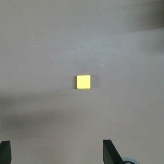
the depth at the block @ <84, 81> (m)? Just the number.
0.61
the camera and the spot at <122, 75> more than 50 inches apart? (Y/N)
N
